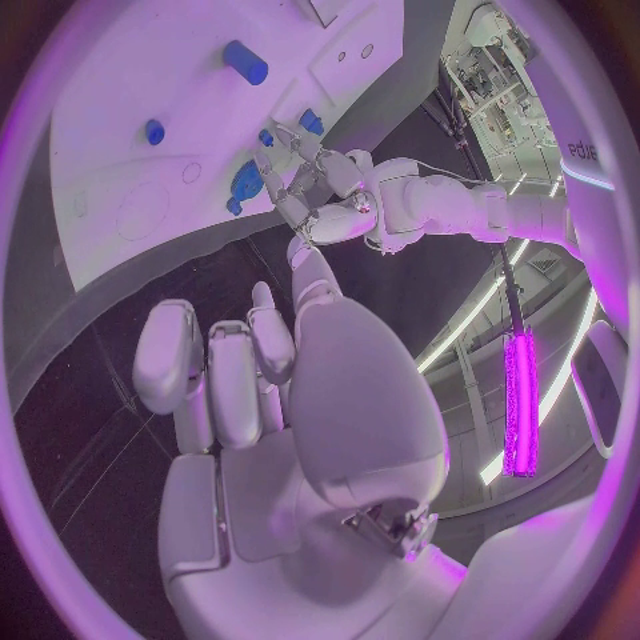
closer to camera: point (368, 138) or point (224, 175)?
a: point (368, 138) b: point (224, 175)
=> b
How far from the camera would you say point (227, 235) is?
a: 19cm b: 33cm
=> b
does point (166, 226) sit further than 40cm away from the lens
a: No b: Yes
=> a
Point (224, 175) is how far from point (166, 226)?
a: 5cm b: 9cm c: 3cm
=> b
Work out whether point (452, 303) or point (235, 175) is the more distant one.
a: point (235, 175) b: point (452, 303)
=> b
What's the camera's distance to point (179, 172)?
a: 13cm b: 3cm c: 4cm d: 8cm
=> a
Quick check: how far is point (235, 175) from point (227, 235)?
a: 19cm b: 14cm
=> b
